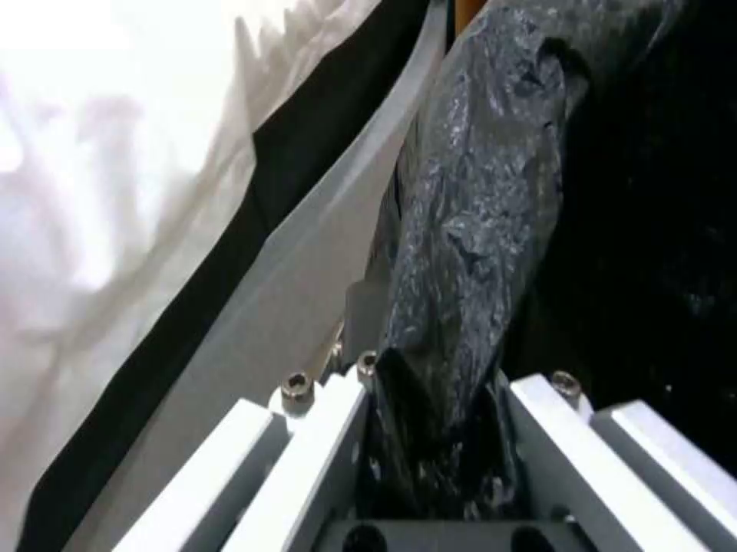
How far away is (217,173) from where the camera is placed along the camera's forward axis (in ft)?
1.101

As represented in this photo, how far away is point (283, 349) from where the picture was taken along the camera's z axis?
0.555 metres

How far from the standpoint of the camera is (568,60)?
0.111 metres

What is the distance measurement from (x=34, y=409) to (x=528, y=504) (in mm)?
301

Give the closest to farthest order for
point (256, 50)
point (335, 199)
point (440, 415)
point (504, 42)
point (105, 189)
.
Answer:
point (440, 415), point (504, 42), point (105, 189), point (256, 50), point (335, 199)

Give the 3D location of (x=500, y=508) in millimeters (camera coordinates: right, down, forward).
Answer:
(30, 40, 85)

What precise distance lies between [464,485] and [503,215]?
2.09 inches

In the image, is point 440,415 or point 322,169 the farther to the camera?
point 322,169

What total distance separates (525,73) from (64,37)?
10.02 inches

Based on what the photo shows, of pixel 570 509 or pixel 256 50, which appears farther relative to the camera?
pixel 256 50

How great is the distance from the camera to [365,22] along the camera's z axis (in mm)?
615

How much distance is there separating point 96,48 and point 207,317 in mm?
257

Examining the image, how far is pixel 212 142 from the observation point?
317 mm

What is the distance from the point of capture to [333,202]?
22.37 inches

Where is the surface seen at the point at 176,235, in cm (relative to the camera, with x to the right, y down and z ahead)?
(-16.3, -2.5, 31.5)

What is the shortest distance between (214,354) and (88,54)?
0.942 ft

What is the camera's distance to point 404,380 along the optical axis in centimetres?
9.4

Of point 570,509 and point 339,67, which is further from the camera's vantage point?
point 339,67

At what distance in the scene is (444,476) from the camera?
0.091 m

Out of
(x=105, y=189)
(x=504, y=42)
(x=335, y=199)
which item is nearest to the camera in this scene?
(x=504, y=42)

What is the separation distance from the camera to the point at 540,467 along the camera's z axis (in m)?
0.077

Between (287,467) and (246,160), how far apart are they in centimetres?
33.9

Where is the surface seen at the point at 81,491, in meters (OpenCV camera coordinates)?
(-0.259, 0.147, 0.332)
